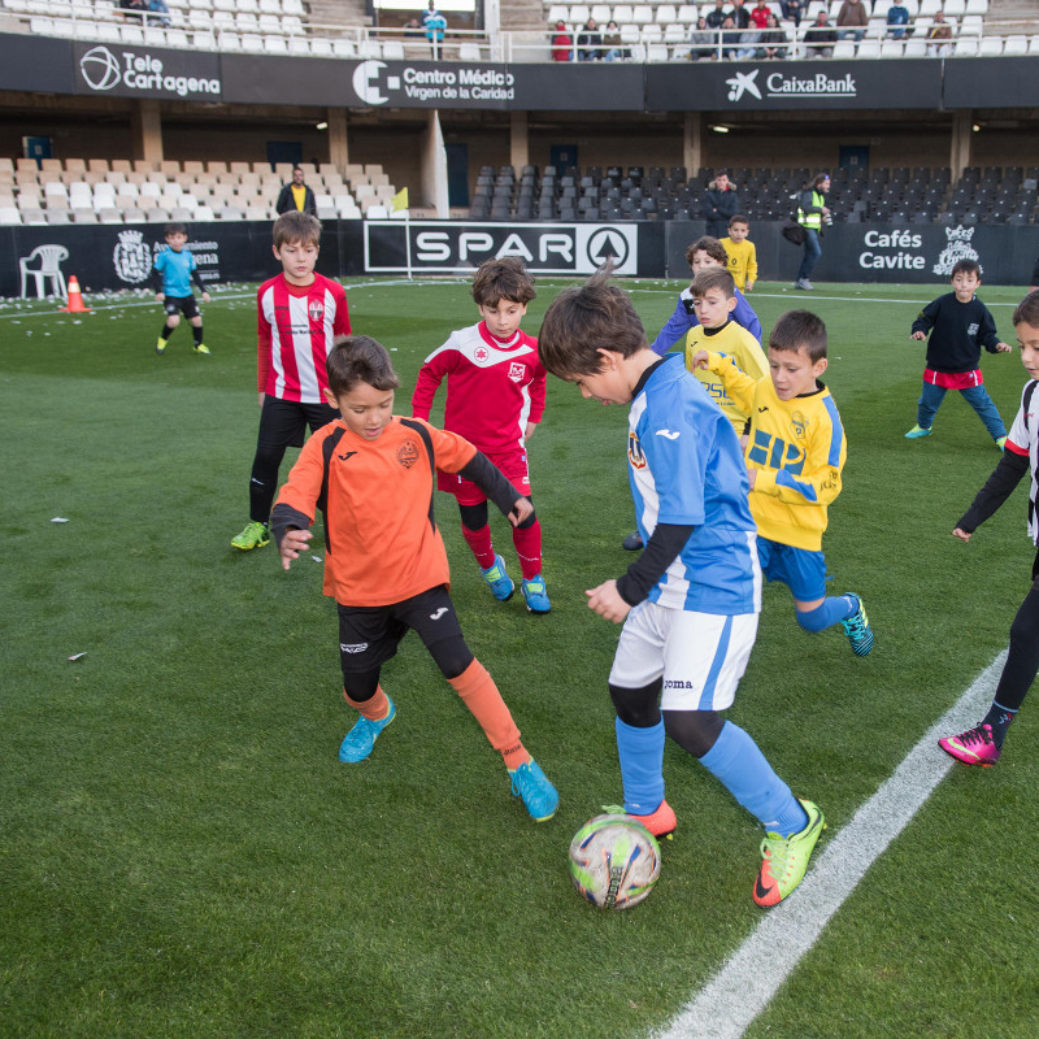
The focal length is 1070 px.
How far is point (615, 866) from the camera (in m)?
3.20
